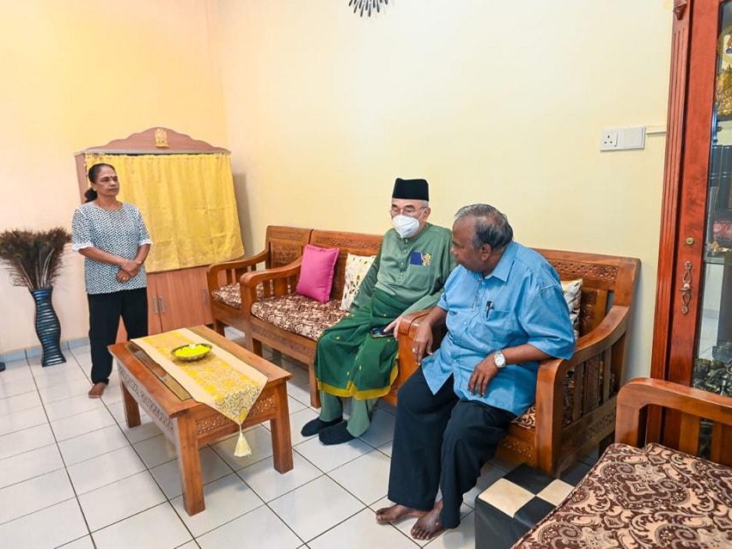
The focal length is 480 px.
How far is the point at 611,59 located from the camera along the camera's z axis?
200 centimetres

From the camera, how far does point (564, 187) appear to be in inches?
87.4

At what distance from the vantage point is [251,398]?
1955mm

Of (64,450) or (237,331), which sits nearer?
(64,450)

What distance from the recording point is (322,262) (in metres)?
3.24

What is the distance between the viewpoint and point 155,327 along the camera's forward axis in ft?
13.0

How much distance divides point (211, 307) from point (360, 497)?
221 cm

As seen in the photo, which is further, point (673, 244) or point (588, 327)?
point (588, 327)

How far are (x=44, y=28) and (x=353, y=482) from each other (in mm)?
3943

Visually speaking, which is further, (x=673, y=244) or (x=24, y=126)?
(x=24, y=126)

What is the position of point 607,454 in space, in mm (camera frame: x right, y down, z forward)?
(702, 524, 1408)

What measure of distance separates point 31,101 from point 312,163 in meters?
2.16

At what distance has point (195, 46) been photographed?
14.3 feet

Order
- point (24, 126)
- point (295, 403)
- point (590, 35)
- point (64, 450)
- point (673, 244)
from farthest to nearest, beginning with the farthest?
1. point (24, 126)
2. point (295, 403)
3. point (64, 450)
4. point (590, 35)
5. point (673, 244)

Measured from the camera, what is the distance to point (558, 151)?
7.28 feet

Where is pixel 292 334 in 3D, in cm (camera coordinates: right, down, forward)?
(-43, 35, 282)

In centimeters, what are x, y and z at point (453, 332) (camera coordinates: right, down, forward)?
(33, 22, 184)

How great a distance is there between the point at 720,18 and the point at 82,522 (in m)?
2.85

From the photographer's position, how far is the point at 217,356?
230cm

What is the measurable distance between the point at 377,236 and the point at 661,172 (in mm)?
1568

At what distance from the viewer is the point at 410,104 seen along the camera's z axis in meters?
2.84

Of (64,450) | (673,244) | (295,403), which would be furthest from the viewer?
(295,403)

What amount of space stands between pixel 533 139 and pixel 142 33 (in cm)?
347
